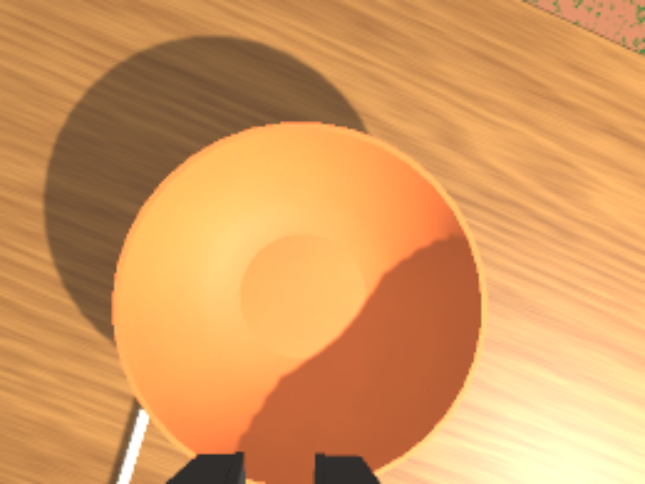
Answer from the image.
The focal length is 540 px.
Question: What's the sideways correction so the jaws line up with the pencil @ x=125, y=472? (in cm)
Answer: Left by 11.6 cm

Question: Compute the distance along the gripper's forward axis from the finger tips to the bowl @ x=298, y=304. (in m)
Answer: 0.218 m

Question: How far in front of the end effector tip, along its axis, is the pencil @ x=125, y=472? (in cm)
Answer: 19.2 cm

